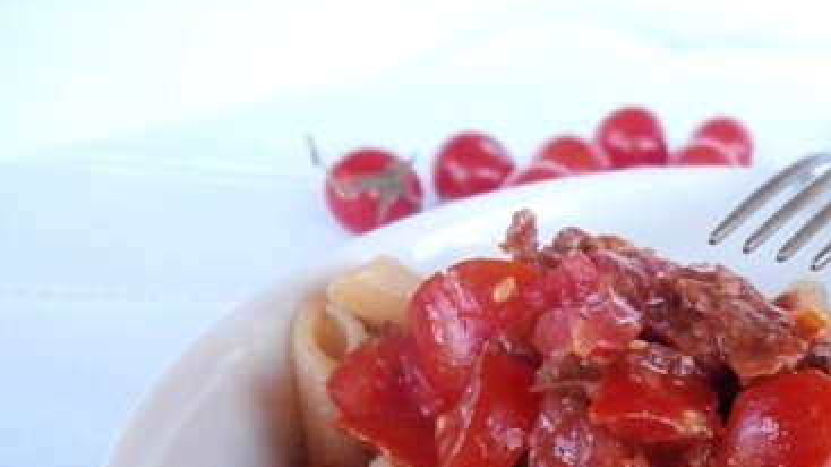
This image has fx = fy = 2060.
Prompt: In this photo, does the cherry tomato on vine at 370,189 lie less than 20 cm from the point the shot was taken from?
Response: No.

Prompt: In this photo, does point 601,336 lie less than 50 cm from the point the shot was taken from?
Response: Yes.

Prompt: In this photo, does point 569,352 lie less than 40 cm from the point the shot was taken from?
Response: Yes.

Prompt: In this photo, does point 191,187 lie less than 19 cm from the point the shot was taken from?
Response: No.

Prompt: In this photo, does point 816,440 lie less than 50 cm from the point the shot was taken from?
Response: Yes.

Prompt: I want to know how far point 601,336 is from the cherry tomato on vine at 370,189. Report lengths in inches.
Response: Roughly 6.9 in.

